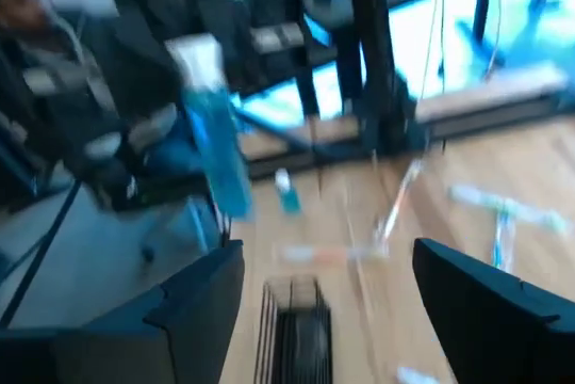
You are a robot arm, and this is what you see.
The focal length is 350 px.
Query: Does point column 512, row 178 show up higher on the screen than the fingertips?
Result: Yes.
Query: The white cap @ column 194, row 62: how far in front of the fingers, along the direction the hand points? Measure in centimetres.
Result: Estimated 7.7cm.
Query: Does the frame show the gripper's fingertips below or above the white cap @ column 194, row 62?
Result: The gripper's fingertips appear below the white cap @ column 194, row 62 in the frame.
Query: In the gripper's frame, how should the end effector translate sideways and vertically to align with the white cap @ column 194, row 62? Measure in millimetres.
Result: Shift 62mm left and 56mm up.
